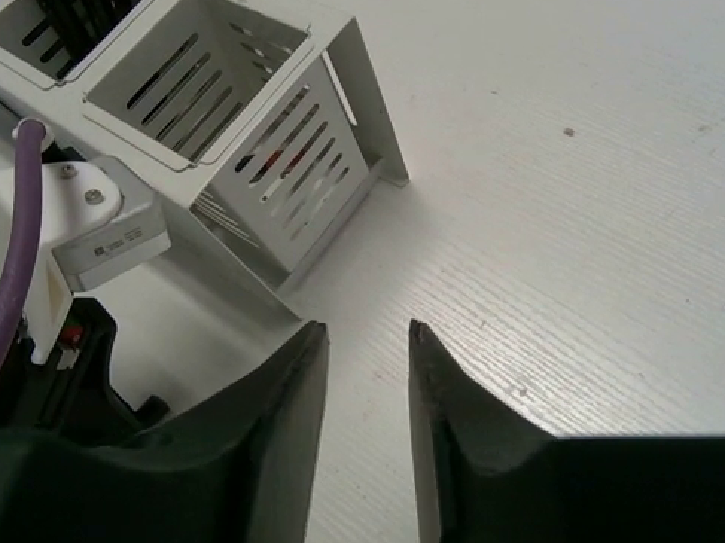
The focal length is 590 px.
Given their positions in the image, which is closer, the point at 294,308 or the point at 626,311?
the point at 626,311

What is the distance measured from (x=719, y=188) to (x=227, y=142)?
257 millimetres

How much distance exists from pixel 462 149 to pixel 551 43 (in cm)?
9.5

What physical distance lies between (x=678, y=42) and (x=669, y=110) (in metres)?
0.05

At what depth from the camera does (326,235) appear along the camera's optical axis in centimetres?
34.0

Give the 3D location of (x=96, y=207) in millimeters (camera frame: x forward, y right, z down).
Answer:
(207, -92, -22)

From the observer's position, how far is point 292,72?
0.778 feet

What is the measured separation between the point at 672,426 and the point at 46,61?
38.1 centimetres

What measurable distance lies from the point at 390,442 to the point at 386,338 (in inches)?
2.19

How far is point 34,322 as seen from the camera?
0.21 metres

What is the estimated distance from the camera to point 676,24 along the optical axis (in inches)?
13.81

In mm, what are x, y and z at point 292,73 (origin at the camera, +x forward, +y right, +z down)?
(237, -28, -80)

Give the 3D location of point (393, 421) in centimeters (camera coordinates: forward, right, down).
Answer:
(30.0, 1.6, 7.8)

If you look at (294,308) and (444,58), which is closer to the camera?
(294,308)

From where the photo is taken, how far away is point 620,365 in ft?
0.92

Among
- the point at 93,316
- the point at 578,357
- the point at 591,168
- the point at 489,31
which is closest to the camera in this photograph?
the point at 93,316

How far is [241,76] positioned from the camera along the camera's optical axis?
0.32m

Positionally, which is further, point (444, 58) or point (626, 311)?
point (444, 58)

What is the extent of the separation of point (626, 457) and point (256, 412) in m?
0.07

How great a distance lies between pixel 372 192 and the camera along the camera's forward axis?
0.36 metres

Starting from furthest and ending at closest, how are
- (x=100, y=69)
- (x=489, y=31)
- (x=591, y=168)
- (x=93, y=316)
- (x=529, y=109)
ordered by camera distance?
(x=489, y=31)
(x=529, y=109)
(x=591, y=168)
(x=100, y=69)
(x=93, y=316)

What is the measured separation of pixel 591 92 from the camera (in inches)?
13.65

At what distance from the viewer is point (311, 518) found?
0.29 m
